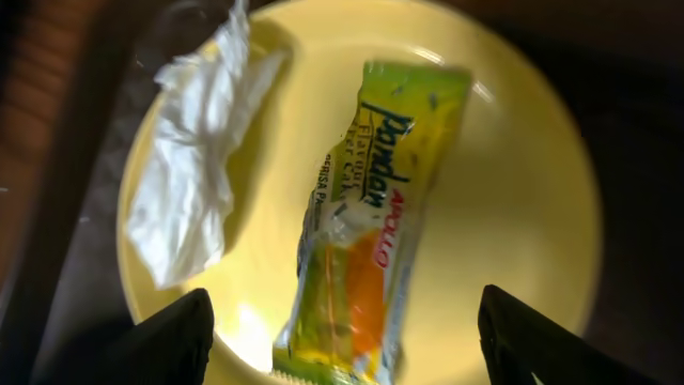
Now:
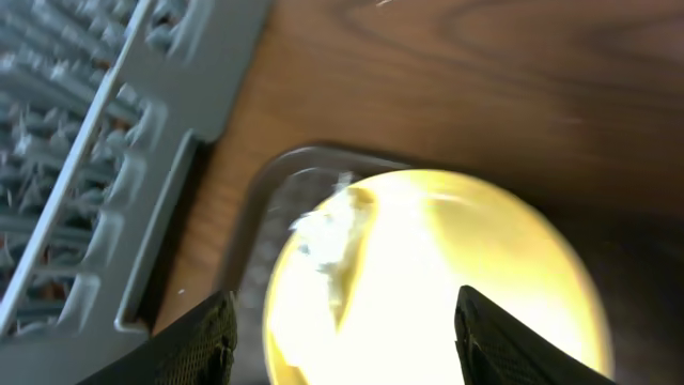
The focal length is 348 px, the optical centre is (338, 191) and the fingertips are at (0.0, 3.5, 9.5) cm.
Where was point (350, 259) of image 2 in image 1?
[244, 134]
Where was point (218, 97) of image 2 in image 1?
out of view
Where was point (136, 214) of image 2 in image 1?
out of view
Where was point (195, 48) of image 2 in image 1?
out of view
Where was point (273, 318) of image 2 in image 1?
[131, 226]
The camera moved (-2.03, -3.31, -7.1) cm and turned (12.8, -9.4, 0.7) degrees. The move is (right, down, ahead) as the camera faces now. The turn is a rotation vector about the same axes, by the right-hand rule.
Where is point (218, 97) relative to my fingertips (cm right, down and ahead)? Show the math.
Same point in image 1: out of view, so can't triangulate
Estimated depth ≈ 28.1 cm
Right of the camera = (x - centre x) * depth / focal length = (218 - 338) * 28.1 / 348 = -9.7 cm
Down from the camera = (y - centre y) * depth / focal length = (97 - 191) * 28.1 / 348 = -7.6 cm
From the fingertips = (right, down, depth) - fingertips = (-9.7, -7.6, 28.1) - (0.0, 3.5, 9.5) = (-9.7, -11.1, 18.6) cm
Between the fingers? no
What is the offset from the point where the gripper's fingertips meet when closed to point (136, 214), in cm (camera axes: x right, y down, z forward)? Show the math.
Same point in image 1: out of view, so can't triangulate
Estimated depth ≈ 23.1 cm
Right of the camera ≈ -13.6 cm
Down from the camera ≈ 1.6 cm
From the fingertips = (right, down, depth) - fingertips = (-13.6, 1.6, 23.1) - (0.0, 3.5, 9.5) = (-13.6, -1.9, 13.6) cm
Between the fingers? no
